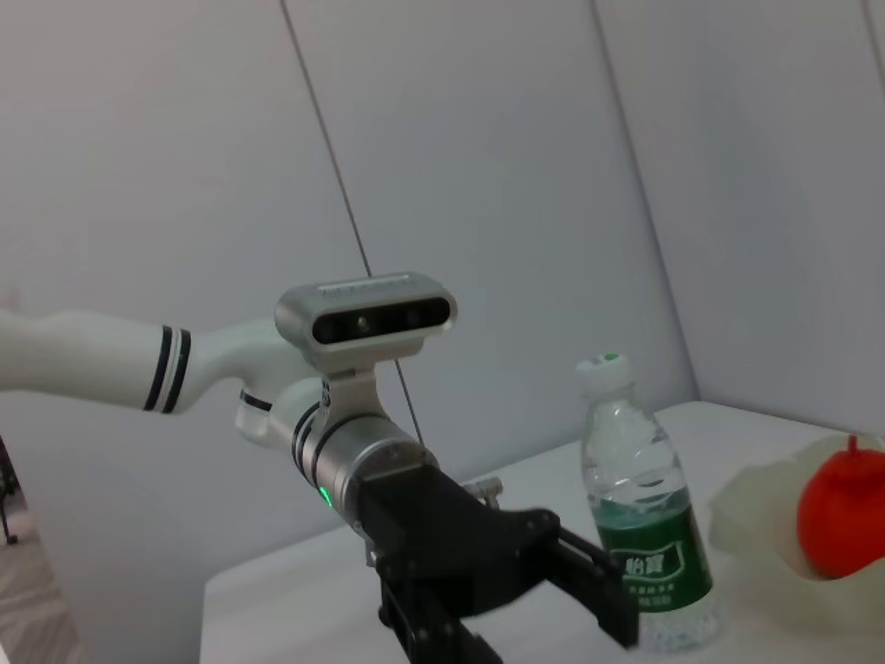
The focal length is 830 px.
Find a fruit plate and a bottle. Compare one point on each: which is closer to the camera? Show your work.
Fruit plate: at (754, 511), depth ≈ 56.7 cm
Bottle: at (634, 480), depth ≈ 48.5 cm
Depths: 48.5 < 56.7
Closer: bottle
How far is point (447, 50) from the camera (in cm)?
91.8
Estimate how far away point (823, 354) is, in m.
0.78
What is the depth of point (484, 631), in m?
0.60
